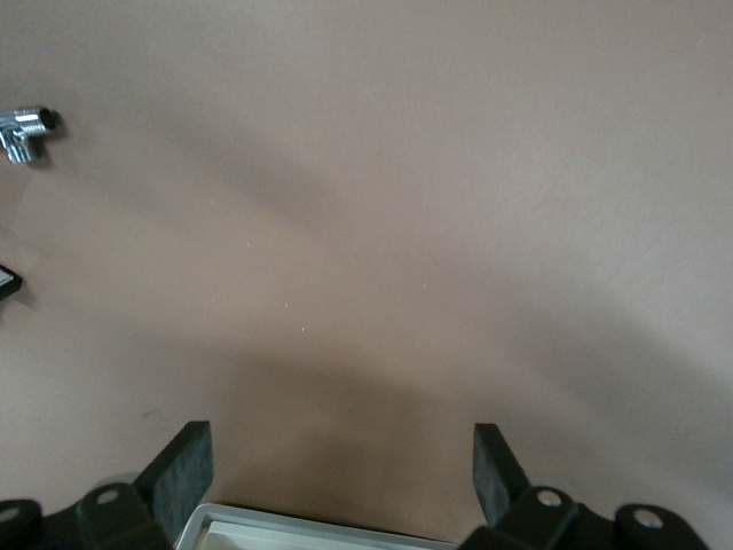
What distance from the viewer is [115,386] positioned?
0.407 meters

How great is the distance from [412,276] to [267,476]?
25.2cm

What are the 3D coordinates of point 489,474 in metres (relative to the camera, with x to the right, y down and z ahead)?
(0.035, 0.057, 0.130)

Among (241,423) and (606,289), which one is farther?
(241,423)

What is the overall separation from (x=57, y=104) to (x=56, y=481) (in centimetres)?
36.7

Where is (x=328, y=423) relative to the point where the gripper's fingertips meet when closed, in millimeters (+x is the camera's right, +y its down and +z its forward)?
(-29, 72, 251)

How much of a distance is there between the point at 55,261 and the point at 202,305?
0.125m

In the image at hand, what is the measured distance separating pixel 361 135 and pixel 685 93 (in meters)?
0.232

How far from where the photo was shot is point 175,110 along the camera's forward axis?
0.325 m

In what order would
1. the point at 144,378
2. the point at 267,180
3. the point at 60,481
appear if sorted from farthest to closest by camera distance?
the point at 60,481 → the point at 144,378 → the point at 267,180

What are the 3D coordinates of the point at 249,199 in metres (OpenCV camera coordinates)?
(-0.094, -0.062, 0.346)

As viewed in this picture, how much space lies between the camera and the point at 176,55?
313mm

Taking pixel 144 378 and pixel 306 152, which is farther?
pixel 144 378

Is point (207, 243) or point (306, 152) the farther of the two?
point (207, 243)

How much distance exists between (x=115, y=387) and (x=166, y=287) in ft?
0.392

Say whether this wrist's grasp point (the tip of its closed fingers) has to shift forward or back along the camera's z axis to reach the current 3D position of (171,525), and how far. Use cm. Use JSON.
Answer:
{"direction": "back", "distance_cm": 3.6}

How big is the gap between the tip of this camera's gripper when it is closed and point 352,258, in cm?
21.1

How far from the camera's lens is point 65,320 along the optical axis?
15.17 inches

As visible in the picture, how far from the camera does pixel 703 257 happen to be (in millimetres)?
352

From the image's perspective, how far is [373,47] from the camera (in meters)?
0.308

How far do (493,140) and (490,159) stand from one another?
0.55 inches

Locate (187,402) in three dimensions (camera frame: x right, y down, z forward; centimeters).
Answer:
(-17.0, 11.4, 41.2)

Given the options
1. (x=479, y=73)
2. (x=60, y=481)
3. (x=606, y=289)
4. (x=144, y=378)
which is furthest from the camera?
(x=60, y=481)

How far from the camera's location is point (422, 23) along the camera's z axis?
0.302m

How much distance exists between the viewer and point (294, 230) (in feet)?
1.160

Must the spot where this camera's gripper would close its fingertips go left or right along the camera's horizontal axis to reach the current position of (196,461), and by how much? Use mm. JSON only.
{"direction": "left", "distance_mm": 44}

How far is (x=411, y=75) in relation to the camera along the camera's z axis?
313mm
